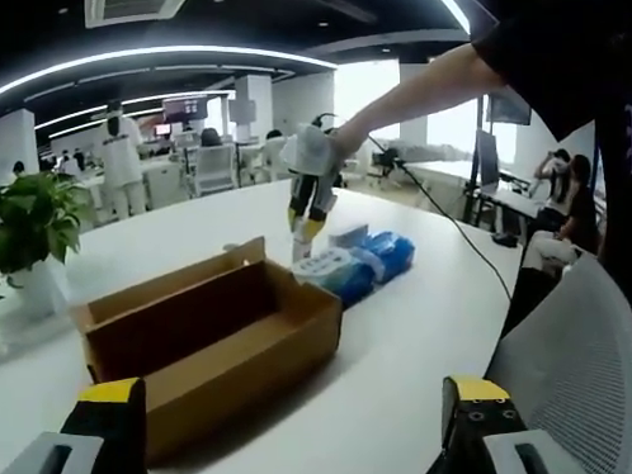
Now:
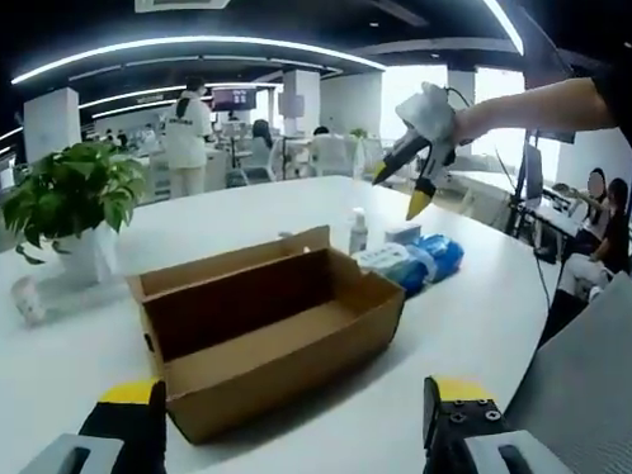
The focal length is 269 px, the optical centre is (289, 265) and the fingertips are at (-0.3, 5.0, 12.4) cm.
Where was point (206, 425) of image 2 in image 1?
[155, 448]
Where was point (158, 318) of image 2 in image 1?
[101, 348]
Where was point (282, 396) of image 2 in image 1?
[226, 414]
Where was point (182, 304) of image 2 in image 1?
[126, 330]
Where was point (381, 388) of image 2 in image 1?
[331, 396]
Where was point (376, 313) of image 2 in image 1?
[315, 323]
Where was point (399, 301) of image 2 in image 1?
[336, 309]
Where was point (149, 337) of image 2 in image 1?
[92, 369]
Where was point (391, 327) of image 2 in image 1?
[334, 335]
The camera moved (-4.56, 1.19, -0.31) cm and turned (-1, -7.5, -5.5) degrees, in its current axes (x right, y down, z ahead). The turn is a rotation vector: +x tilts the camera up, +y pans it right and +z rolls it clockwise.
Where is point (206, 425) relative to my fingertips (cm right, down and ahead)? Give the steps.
Same point in image 1: (155, 448)
Lens distortion: too large to triangulate
Depth by eye ≈ 21.3 cm
Right of the camera ≈ -7.9 cm
Down from the camera ≈ 15.1 cm
Offset = (right, down, depth) - fingertips = (-7.9, 15.1, 21.3) - (-0.3, 5.0, 12.4) = (-7.6, 10.1, 8.9) cm
If I closed now, would that point be between the fingertips? no
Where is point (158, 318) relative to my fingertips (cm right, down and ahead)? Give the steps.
Same point in image 1: (101, 348)
Lens distortion: too large to triangulate
Depth by eye ≈ 30.2 cm
Right of the camera ≈ -16.4 cm
Down from the camera ≈ 6.6 cm
Offset = (right, down, depth) - fingertips = (-16.4, 6.6, 30.2) - (-0.3, 5.0, 12.4) = (-16.1, 1.6, 17.8) cm
If I closed now, would that point be between the fingertips? no
